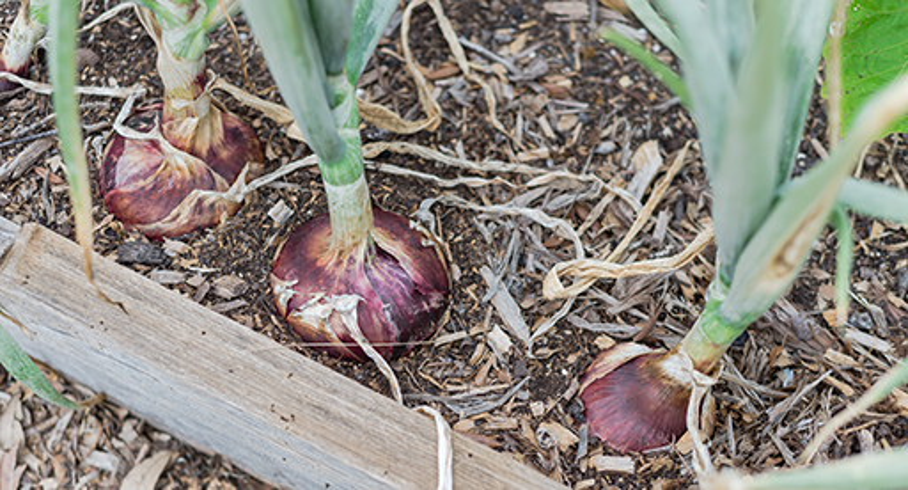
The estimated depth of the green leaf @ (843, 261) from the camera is 342 mm.
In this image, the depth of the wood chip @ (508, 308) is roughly 526 mm.
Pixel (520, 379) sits 507 mm from the camera.
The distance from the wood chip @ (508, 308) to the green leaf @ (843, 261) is 213 mm.
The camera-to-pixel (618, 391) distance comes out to 475 mm.
